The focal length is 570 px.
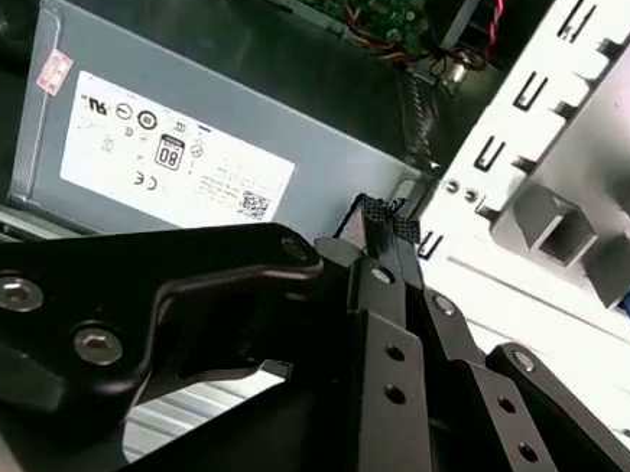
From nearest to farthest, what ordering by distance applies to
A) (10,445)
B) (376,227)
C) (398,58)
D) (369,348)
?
(10,445) < (369,348) < (376,227) < (398,58)

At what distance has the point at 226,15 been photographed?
25.4cm

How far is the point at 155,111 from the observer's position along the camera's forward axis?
0.653 feet

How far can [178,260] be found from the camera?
0.311 feet

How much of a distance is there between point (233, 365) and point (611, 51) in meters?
0.313

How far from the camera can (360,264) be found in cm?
12.4

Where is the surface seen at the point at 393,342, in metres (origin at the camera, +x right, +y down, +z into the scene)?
(0.013, 0.018, 0.095)

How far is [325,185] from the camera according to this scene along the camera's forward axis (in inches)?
8.10

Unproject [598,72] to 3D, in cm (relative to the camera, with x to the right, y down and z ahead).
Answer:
(16.3, -9.4, 32.5)

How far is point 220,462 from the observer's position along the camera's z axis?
68 mm

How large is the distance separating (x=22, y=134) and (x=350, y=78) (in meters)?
0.133

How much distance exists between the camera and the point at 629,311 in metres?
0.342

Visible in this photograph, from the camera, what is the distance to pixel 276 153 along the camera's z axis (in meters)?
0.202

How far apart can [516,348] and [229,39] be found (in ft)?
0.539

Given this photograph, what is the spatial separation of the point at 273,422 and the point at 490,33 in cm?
13.7

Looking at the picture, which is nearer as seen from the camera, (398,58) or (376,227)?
(376,227)

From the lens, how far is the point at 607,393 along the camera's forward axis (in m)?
0.439

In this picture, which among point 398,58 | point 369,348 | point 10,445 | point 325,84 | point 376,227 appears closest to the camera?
point 10,445

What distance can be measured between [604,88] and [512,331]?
0.184 meters

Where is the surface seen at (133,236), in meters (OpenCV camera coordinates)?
(-0.029, 0.000, 0.095)

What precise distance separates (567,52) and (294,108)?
86 mm

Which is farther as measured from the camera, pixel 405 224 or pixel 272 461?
pixel 405 224
